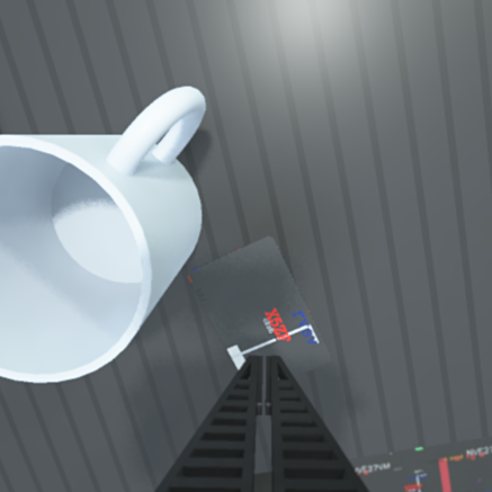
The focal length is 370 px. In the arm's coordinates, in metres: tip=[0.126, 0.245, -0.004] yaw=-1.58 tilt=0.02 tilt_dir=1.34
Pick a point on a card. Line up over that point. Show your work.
Card: pixel (259, 307)
Where the gripper would land: (266, 296)
Offset right in the picture ~ -0.004 m
Offset up in the picture ~ -0.007 m
Picture right, in the arm's axes = (cos(yaw), sin(yaw)) = (cos(-1.58), sin(-1.58)) = (-0.009, -1.000)
Picture up, in the arm's axes = (-sin(yaw), cos(yaw)) = (1.000, -0.009)
Move = offset right * picture right + offset up * picture up = -0.004 * (-0.009, -1.000) + (-0.007) * (1.000, -0.009) = (-0.007, 0.004) m
New position = tip + move = (0.126, 0.245) + (-0.007, 0.004) = (0.119, 0.249) m
Distance to move = sqrt((-0.007)**2 + 0.004**2) = 0.008 m
Lined up already (within 0.02 m)? 0.008 < 0.02, so yes
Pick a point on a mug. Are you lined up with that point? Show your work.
Mug: pixel (66, 240)
Where the gripper would land: (266, 296)
Offset right in the picture ~ -0.111 m
Offset up in the picture ~ 0.032 m
Picture right, in the arm's axes = (cos(yaw), sin(yaw)) = (cos(-1.58), sin(-1.58)) = (-0.009, -1.000)
Picture up, in the arm's axes = (-sin(yaw), cos(yaw)) = (1.000, -0.009)
Move = offset right * picture right + offset up * picture up = -0.111 * (-0.009, -1.000) + 0.032 * (1.000, -0.009) = (0.033, 0.111) m
New position = tip + move = (0.126, 0.245) + (0.033, 0.111) = (0.159, 0.356) m
Distance to move = sqrt(0.033**2 + 0.111**2) = 0.116 m
Lined up (within 0.02 m)? 0.116 >= 0.02, so no
